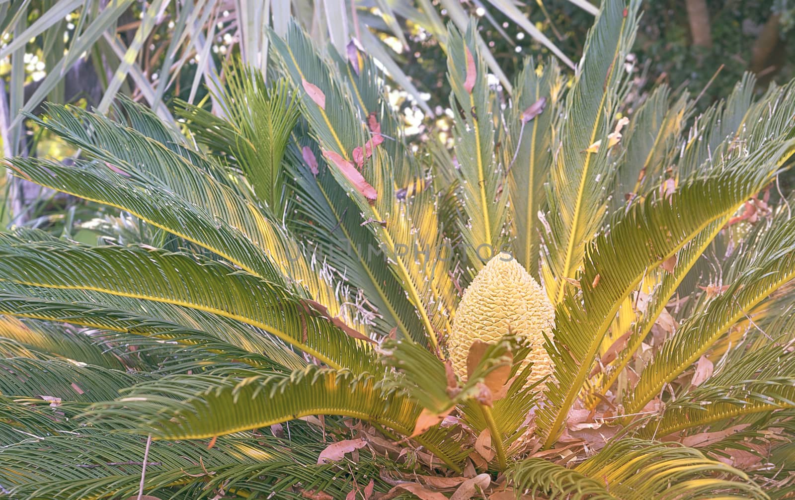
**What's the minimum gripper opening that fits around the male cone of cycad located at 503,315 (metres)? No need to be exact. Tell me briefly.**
Around 0.2 metres, I'd say.

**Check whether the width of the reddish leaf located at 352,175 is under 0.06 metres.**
yep

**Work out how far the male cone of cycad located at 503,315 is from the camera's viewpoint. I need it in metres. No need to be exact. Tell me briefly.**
Close to 2.0 metres.

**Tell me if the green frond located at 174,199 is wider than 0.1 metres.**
yep

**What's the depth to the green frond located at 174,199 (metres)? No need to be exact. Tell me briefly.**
Somewhere near 1.9 metres.

